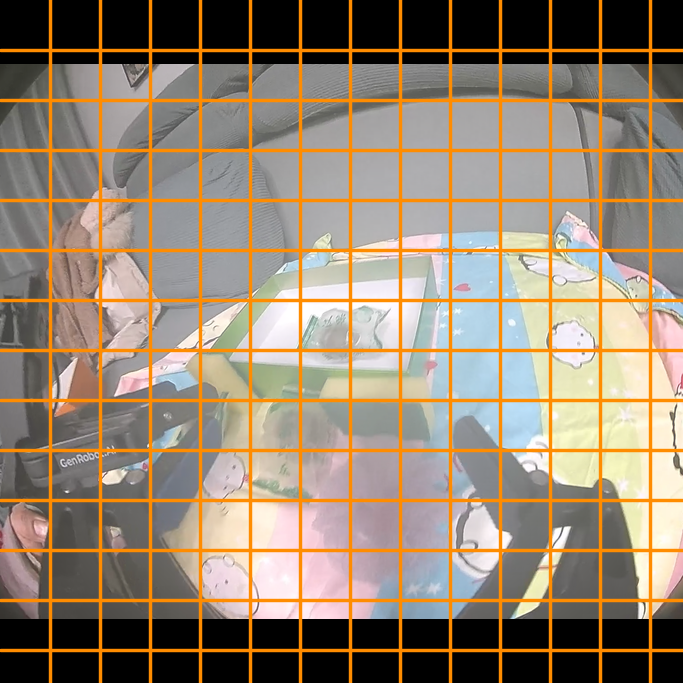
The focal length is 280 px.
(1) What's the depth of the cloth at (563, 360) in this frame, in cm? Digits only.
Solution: 23.6
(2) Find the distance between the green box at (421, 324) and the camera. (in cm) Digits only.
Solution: 25.3
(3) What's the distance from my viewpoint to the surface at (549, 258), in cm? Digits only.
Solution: 36.1
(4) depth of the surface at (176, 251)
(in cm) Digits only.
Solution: 53.8
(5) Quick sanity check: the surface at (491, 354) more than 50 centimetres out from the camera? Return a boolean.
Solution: false
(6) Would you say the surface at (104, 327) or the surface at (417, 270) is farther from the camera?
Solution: surface at (104, 327)
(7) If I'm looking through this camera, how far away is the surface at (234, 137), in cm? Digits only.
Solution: 50.2
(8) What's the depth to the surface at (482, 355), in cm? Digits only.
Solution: 28.3
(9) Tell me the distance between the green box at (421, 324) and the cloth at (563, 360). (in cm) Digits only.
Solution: 17.8
